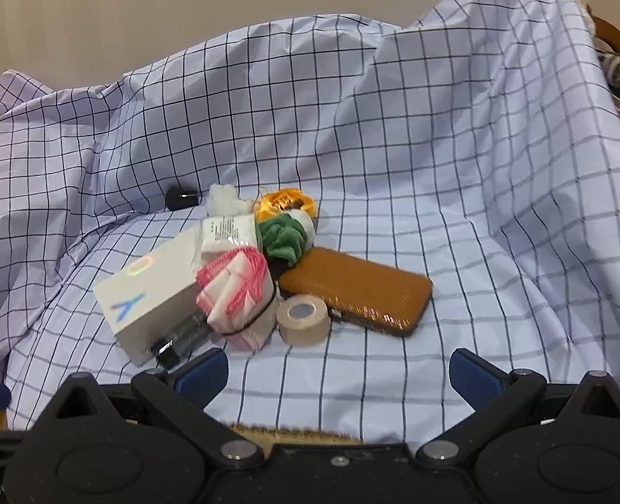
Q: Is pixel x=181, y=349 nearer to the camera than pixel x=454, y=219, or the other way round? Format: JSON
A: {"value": "pixel x=181, y=349"}
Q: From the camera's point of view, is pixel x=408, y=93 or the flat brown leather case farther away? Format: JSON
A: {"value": "pixel x=408, y=93"}
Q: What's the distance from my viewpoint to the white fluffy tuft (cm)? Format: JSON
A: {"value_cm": 48}
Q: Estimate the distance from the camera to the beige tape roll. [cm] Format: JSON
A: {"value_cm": 32}
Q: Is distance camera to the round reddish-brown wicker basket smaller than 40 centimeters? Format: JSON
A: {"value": null}
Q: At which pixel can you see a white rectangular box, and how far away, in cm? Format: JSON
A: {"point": [149, 295], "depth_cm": 32}
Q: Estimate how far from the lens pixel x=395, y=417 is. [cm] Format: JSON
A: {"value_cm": 25}
